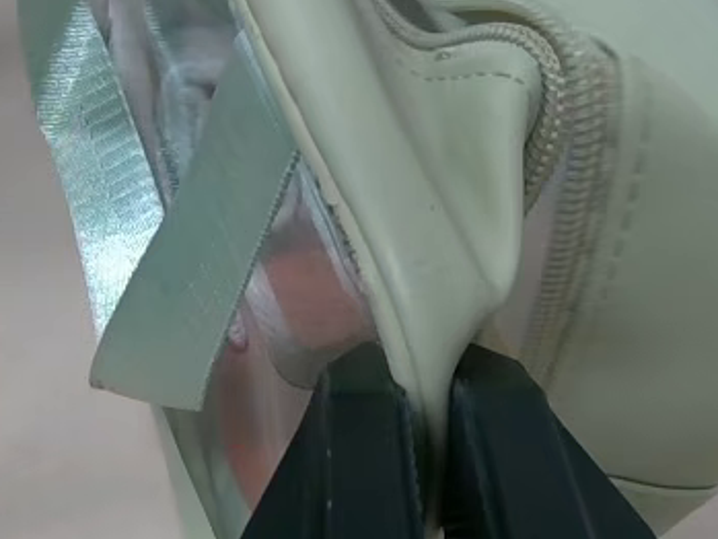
- The pouch at (675, 200) from the spot at pixel (93, 161), distance? Tell me briefly.
- 5.1 inches
- Depth reading at the pouch at (675, 200)? Tell me briefly.
- Depth: 3.9 inches.
- Depth estimate for the spot at pixel (352, 48), please. Answer in a sentence.
- It's roughly 3.5 inches from the lens.
- nearer the camera? the spot at pixel (93, 161) or the spot at pixel (317, 414)
Tell me briefly.
- Looks like the spot at pixel (317, 414).
- Check if the spot at pixel (46, 476) is closer to camera than the spot at pixel (533, 46). Answer yes or no.
- no
- What's the distance from my viewpoint to the spot at pixel (449, 274)? Tell me briefly.
- Approximately 3.4 inches.
- How far is the spot at pixel (677, 282) from where the picture was taken? Tell me briefly.
- Estimated at 4.2 inches.
- what is distance between the spot at pixel (533, 46) and the spot at pixel (46, 476)
Tell me briefly.
- Best guess: 6.6 inches.
